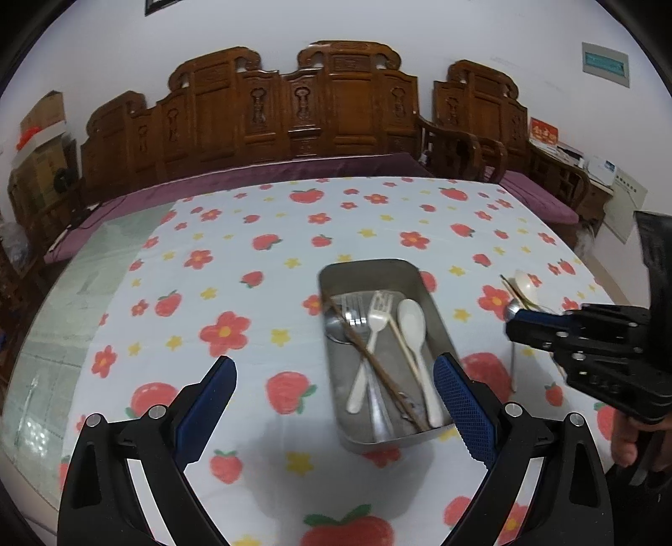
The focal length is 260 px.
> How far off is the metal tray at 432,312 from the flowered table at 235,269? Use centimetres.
Straight line: 29.8 centimetres.
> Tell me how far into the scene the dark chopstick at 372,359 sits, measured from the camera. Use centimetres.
Maybe 26.5 centimetres.
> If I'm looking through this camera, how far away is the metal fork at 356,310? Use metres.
Roughly 0.322 metres.
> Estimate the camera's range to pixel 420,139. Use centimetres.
The depth is 111.3 centimetres.
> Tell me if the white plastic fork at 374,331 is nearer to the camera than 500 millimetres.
Yes
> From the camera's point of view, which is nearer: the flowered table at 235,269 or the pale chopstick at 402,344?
The pale chopstick.
